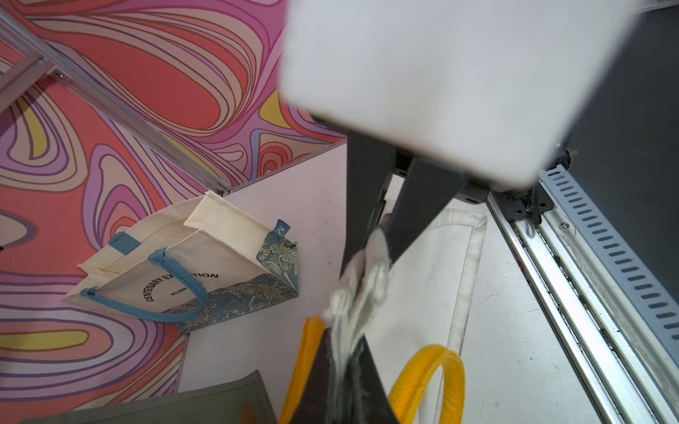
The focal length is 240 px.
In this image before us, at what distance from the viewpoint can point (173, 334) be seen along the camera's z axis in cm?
58.2

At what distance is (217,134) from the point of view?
690 mm

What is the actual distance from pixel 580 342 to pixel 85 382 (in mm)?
798

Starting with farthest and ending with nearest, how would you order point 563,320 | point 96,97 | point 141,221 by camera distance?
point 96,97 > point 141,221 > point 563,320

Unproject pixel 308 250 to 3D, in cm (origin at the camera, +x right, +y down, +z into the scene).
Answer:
(-7.4, 9.1, 54.7)

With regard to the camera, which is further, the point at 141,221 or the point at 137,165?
the point at 137,165

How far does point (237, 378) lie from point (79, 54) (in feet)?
2.36

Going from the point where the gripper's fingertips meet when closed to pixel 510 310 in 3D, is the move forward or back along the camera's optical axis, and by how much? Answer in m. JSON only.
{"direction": "forward", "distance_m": 0.259}

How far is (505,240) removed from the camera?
0.40m

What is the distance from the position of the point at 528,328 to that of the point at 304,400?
0.41m

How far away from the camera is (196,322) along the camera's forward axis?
56.7 centimetres

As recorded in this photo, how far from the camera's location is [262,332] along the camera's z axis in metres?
0.50

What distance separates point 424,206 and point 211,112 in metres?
0.70

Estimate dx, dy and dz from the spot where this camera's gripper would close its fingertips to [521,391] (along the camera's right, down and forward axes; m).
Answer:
(0.236, 0.174, 0.214)

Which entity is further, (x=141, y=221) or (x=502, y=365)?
(x=141, y=221)

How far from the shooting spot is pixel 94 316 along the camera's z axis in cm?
46.6

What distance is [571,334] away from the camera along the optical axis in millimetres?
318

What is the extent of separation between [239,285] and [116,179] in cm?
41.1

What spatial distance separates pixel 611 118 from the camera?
0.42 meters

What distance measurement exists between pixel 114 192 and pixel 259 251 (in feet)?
1.36

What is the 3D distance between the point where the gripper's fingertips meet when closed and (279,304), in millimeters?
459

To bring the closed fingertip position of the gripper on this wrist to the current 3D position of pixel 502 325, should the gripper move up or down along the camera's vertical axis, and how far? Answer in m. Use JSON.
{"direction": "down", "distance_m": 0.111}

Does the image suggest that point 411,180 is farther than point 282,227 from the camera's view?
No

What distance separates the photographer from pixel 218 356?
516 mm

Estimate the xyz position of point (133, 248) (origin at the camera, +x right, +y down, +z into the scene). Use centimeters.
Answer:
(-40.9, 7.5, 46.7)

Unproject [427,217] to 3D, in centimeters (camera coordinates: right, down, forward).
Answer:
(3.6, 0.4, 9.9)

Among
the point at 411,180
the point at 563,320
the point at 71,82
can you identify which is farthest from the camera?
the point at 71,82
